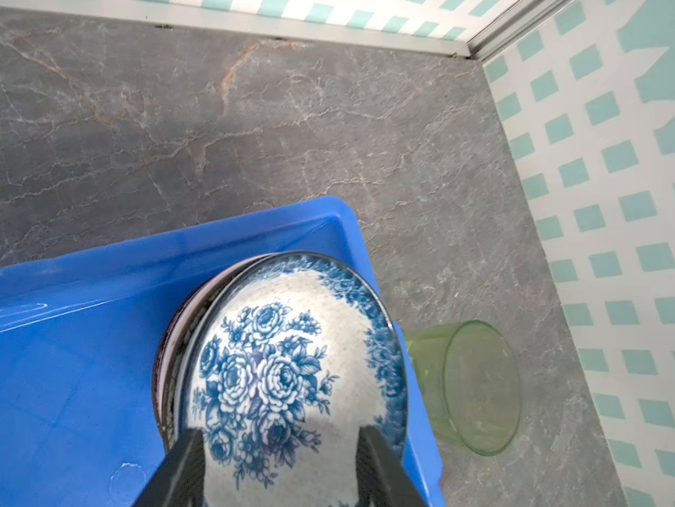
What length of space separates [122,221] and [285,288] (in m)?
0.142

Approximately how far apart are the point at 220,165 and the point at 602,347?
0.563 m

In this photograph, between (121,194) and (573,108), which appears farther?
(573,108)

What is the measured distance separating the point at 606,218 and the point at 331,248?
46.1 cm

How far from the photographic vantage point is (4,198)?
0.193 m

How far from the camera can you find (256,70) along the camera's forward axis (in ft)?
1.054

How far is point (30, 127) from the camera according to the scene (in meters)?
0.207

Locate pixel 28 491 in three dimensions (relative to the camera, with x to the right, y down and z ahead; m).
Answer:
(-0.168, 0.122, 0.175)

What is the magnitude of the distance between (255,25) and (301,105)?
97 millimetres

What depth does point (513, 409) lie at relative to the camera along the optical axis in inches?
11.34

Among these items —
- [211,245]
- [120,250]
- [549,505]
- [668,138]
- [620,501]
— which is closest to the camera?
[120,250]

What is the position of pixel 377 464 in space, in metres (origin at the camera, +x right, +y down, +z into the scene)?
(0.008, 0.042, 0.081)

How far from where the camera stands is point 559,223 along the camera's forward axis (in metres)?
0.573

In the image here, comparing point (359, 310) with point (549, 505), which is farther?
point (549, 505)

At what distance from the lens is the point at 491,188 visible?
499mm

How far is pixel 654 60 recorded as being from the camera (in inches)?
18.36

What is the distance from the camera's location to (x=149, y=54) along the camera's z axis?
0.264 m

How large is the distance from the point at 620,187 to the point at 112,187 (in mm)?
578

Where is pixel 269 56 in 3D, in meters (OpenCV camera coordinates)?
(-0.066, -0.176, 0.334)

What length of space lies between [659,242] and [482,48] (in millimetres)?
326

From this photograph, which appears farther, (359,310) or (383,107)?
(383,107)

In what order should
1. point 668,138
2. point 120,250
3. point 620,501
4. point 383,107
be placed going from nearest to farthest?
point 120,250 < point 383,107 < point 668,138 < point 620,501

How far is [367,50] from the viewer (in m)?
0.415
